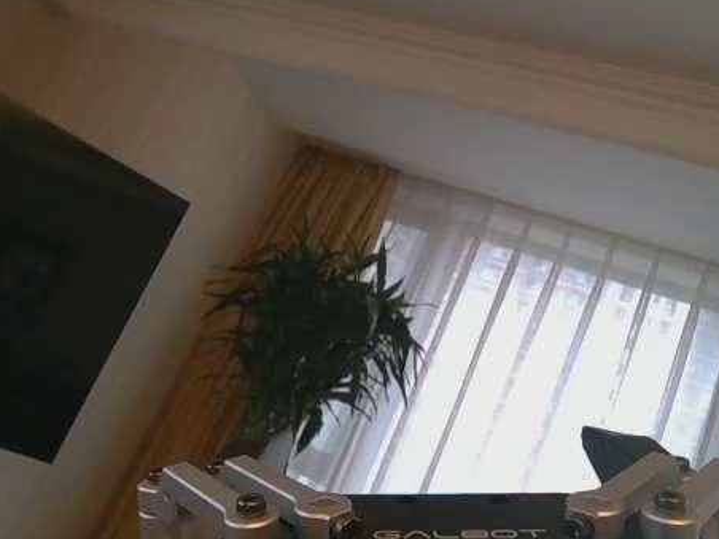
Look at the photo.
For point (700, 186) versus point (428, 352), closer to the camera is point (700, 186).
Between point (202, 236) and point (452, 56), the one that lies farther from the camera is point (202, 236).
Between point (592, 58) and point (707, 380), the one more in the foreground is point (592, 58).
Measured in 3D, the distance from point (560, 239) to point (592, 58) is 0.96 meters.
Along the camera's viewing axis, point (560, 239) is 2.70 meters out.
